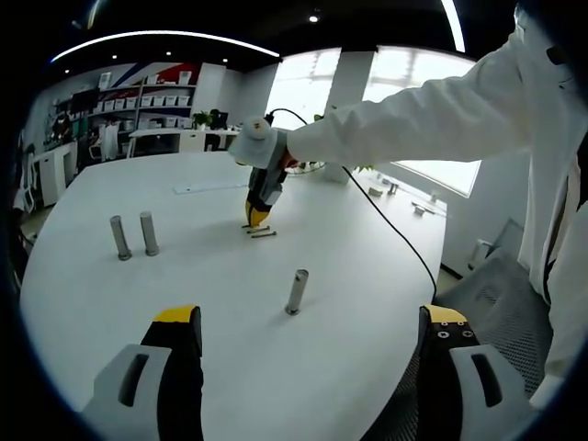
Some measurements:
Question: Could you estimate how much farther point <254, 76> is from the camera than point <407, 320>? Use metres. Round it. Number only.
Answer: 3.73

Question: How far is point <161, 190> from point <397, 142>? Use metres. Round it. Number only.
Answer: 0.55

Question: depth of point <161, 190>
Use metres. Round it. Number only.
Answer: 0.41

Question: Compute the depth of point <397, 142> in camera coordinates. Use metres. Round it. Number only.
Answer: 0.22

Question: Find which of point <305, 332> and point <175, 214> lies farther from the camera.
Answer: point <175, 214>

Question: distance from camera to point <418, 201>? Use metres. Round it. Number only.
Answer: 1.09

